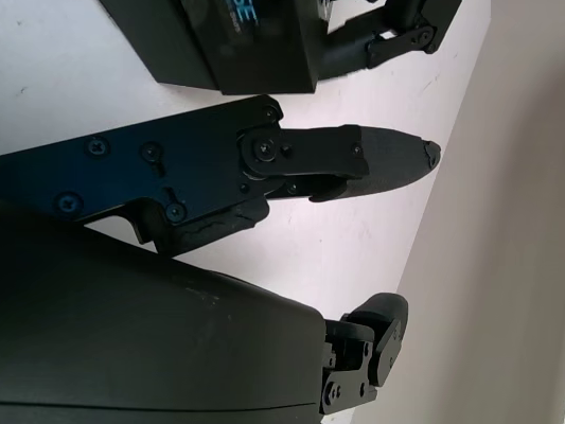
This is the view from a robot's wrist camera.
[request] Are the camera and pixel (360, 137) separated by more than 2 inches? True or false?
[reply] True.
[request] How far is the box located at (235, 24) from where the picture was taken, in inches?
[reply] 5.6
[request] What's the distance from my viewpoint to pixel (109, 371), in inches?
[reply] 2.3
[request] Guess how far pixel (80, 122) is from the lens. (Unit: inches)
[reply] 6.5
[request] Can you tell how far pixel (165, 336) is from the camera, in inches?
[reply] 2.6
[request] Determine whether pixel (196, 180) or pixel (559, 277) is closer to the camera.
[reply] pixel (196, 180)
